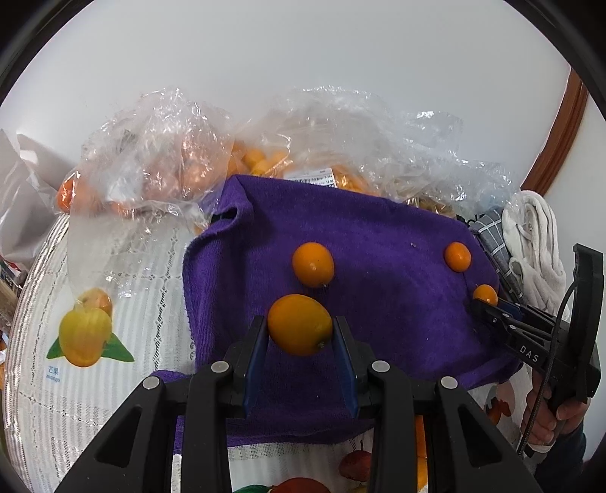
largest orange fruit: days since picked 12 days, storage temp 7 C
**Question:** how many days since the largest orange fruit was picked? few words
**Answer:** 12 days

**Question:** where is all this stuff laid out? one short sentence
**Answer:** It's on a surface covered with a fruit-printed cloth, next to a pale wall.

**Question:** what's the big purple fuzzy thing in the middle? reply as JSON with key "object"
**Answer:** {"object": "towel"}

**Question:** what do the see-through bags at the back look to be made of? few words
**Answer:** clear thin plastic

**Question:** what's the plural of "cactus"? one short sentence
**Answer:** The plural is "cacti", though "cactuses" is also fine.

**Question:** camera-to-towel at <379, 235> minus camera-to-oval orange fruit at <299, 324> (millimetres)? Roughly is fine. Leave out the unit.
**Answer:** 148

